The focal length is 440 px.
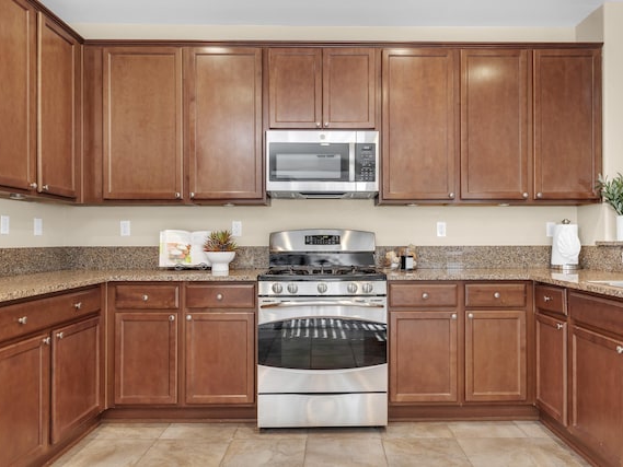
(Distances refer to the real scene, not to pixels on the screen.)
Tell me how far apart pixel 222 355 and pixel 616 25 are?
134 inches

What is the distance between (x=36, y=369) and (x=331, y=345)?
1.51m

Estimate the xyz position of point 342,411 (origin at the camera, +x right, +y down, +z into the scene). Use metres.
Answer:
(0.19, 1.07, 2.64)

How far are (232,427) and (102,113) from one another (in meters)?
2.21

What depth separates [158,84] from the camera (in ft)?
9.73

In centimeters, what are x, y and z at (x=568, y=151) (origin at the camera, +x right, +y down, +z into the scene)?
(174, -56, 293)

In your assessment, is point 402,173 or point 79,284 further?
point 402,173

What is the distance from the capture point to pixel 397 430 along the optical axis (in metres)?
2.67

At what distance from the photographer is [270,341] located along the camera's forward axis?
2654mm

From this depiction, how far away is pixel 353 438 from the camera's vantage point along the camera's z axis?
2580mm

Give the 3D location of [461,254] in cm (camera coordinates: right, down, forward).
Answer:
(113, 16, 327)

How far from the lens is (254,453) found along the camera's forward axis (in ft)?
7.94

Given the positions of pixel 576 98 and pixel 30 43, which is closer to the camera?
pixel 30 43

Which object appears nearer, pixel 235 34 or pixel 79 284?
pixel 79 284

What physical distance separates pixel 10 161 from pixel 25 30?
0.73 metres

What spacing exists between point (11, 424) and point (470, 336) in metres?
2.42

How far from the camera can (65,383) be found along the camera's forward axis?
2336 millimetres

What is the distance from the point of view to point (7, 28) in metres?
2.26

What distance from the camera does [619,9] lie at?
9.61 feet

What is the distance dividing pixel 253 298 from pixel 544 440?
1897 mm

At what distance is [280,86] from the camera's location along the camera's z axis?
2949mm
